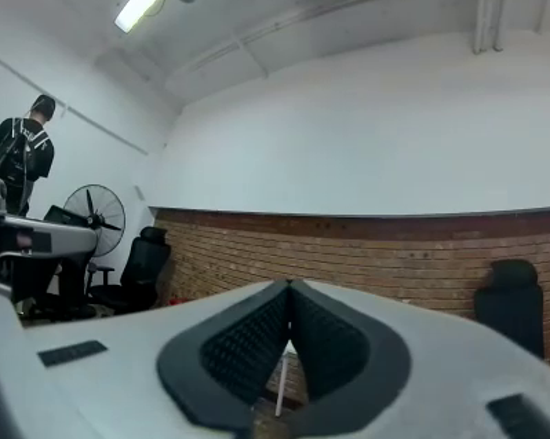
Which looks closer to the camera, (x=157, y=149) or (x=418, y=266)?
(x=418, y=266)

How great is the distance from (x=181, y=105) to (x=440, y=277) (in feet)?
12.695

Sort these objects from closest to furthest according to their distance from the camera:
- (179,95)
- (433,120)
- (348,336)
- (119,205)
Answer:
1. (348,336)
2. (433,120)
3. (119,205)
4. (179,95)

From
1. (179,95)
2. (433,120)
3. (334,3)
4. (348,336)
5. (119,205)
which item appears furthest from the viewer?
(179,95)

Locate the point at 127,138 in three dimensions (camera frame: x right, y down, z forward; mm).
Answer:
(-2055, -1028, 2405)

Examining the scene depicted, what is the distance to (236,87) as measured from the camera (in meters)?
2.326

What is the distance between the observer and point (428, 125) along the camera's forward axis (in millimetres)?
1082

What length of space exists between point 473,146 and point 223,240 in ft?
6.802

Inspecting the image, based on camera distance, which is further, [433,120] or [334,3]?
[334,3]

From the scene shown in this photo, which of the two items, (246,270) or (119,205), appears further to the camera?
(119,205)

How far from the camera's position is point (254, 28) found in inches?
61.52

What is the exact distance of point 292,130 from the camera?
1660mm

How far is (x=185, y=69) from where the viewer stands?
220.7 cm

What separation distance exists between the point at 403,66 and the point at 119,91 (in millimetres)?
3467

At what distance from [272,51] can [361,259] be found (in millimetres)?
2176

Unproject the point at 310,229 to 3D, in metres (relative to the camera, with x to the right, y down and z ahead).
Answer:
(0.262, 0.075, 1.531)

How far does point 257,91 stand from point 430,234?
2.188 meters

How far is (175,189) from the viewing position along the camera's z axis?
92.55 inches

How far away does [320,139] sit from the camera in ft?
4.915

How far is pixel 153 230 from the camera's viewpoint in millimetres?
2197

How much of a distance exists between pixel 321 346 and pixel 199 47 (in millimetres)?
2873

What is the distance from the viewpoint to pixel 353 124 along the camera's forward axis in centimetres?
137.7

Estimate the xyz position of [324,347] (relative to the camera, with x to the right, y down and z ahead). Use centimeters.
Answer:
(2.1, 5.8, 8.8)
